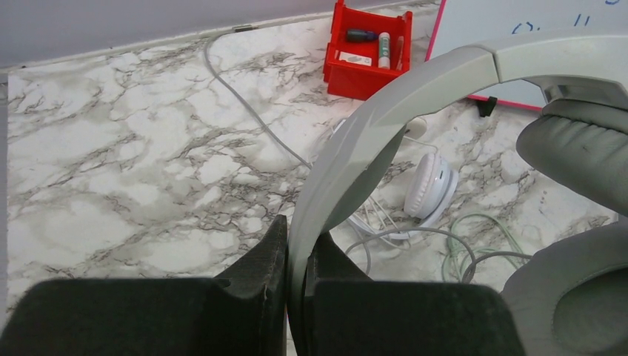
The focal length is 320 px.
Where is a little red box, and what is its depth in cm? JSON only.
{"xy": [356, 79], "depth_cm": 48.7}
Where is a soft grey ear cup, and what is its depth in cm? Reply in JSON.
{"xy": [572, 144], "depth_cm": 9.4}
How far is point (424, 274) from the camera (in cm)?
42.7
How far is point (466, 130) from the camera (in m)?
0.53
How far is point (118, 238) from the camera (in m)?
0.41
